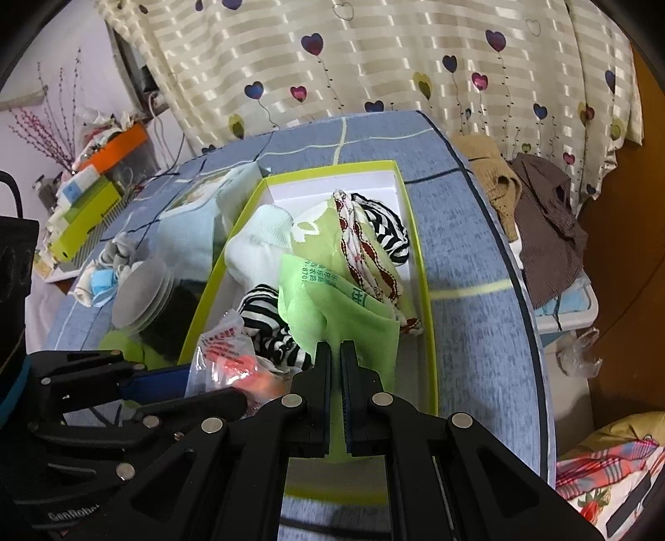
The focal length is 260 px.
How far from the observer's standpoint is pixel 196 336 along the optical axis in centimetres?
16.2

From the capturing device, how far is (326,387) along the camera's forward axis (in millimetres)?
86

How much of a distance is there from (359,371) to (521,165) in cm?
76.6

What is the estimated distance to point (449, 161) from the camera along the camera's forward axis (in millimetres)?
263

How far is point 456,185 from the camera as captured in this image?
0.765 feet

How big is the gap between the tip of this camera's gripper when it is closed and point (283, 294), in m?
0.042

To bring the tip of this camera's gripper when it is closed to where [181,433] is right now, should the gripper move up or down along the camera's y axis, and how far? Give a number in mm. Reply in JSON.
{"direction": "down", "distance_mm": 24}

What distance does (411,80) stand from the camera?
0.452 metres

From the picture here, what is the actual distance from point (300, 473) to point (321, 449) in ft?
0.253

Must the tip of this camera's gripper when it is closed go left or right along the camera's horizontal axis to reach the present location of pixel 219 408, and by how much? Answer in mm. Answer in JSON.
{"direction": "left", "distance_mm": 52}

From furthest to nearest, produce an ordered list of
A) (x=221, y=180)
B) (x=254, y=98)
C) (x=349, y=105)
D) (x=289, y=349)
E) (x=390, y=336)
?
(x=349, y=105) → (x=254, y=98) → (x=221, y=180) → (x=289, y=349) → (x=390, y=336)

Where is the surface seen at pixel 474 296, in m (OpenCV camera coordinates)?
(0.100, 0.009, 0.160)

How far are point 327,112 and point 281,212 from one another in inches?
20.65

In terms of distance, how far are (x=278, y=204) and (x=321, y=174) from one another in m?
0.062

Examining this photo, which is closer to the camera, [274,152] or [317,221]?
[317,221]

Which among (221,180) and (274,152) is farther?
(274,152)

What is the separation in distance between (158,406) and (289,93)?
2.179 feet

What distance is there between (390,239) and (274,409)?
5.48 inches

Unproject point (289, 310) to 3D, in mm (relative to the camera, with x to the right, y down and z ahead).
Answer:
(-22, 14, 130)

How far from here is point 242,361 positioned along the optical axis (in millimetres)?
112

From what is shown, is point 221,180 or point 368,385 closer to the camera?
point 368,385

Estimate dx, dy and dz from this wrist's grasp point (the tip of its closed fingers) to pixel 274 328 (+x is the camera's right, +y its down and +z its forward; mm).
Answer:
(-35, -10, 17)

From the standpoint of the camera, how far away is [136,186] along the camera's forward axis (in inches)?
23.36

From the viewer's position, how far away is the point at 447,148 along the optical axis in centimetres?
28.7

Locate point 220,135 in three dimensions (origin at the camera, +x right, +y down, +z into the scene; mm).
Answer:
(-306, -404, 572)

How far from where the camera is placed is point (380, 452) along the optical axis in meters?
0.066

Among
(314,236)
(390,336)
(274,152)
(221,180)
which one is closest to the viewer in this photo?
(390,336)
